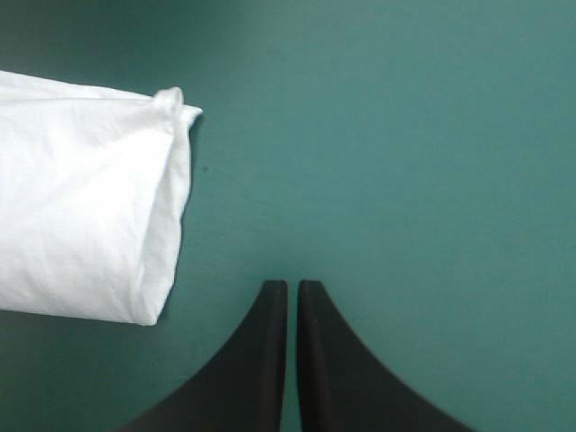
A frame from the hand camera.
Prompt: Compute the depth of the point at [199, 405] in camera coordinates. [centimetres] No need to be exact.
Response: 7 cm

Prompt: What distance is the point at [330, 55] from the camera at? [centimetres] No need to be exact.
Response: 34 cm

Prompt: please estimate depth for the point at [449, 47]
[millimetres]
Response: 343 mm

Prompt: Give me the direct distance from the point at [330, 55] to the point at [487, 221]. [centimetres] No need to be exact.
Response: 17 cm

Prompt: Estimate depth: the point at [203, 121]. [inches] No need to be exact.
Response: 13 in

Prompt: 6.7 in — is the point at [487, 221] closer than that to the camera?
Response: no

